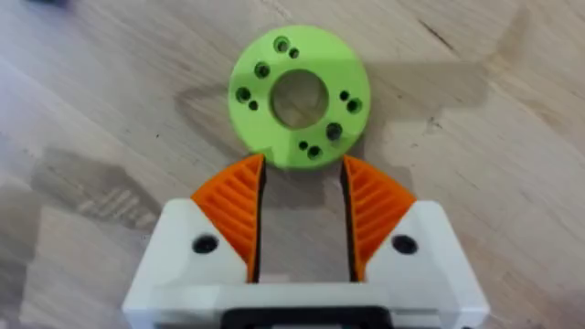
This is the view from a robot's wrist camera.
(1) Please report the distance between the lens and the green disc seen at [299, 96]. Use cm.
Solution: 22.4
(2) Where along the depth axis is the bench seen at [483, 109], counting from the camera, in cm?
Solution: 22.6
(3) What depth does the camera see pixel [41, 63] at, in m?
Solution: 0.223
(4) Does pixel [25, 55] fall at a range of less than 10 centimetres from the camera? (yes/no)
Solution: No
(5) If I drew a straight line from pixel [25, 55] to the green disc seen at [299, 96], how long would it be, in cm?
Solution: 18.4
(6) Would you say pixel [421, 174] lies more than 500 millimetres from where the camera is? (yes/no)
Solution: No
